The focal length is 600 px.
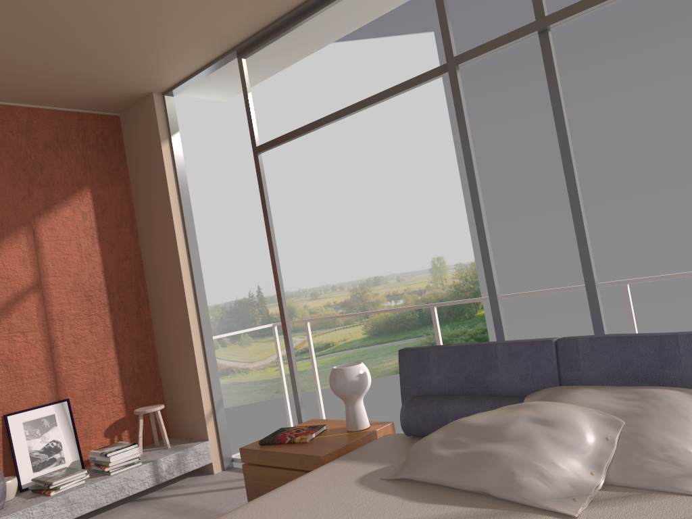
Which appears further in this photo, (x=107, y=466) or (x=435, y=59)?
(x=435, y=59)

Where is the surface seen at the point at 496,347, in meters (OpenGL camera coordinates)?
(0.68, -0.40, -2.70)

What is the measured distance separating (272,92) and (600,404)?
2151 cm

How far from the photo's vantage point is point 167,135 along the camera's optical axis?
4983 mm

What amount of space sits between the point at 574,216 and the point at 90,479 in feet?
12.1

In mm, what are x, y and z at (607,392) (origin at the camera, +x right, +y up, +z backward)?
(949, -483, -2178)

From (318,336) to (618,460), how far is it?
66.3 feet

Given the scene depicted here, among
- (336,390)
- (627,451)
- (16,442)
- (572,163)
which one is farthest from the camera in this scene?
(16,442)

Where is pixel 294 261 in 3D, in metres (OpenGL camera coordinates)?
(-1.89, -0.06, -21.95)

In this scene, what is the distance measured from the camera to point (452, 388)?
283 centimetres

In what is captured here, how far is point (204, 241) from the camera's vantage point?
21539 millimetres

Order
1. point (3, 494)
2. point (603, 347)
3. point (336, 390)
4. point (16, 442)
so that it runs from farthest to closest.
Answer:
point (16, 442) → point (3, 494) → point (336, 390) → point (603, 347)

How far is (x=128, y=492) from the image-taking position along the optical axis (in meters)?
4.29

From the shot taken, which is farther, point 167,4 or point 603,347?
point 167,4

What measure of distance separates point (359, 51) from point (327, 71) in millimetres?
1494

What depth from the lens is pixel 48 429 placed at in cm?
447

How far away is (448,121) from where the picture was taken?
910 inches

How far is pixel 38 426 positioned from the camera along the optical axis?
14.5 feet

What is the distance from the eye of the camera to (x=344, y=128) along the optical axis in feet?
73.9

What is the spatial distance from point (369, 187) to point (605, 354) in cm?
2038

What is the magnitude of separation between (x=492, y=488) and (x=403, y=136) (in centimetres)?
2167

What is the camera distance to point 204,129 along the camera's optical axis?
21.8 m

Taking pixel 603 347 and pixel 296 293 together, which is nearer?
pixel 603 347
